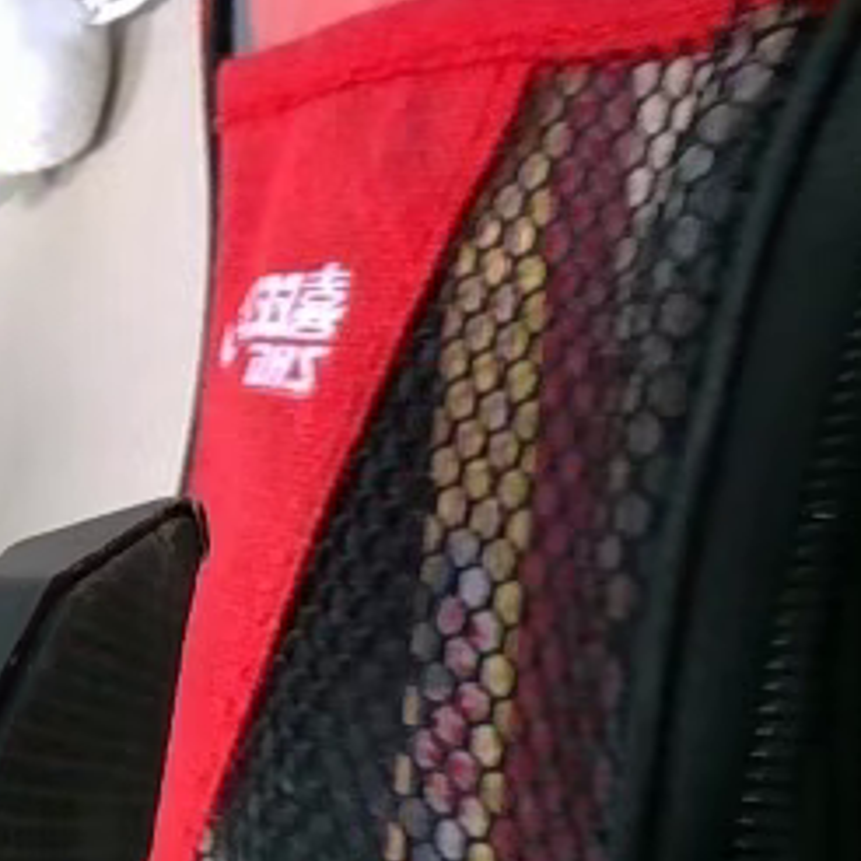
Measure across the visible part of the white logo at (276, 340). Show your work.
Physical size ≈ 1.6 cm
Endpoints: (256, 390), (306, 271)
Size in pixels = √((306 - 256)² + (390 - 271)²) = 129 px
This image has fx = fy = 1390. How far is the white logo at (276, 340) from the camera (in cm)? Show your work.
Depth = focal length × physical size / size in pixels = 1390 × 1.6 / 129 = 17.2 cm
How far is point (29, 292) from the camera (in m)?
0.314
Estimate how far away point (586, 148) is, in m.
0.125
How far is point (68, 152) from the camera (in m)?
0.303
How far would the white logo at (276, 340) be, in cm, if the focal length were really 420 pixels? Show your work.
Depth = focal length × physical size / size in pixels = 420 × 1.6 / 129 = 5.2 cm
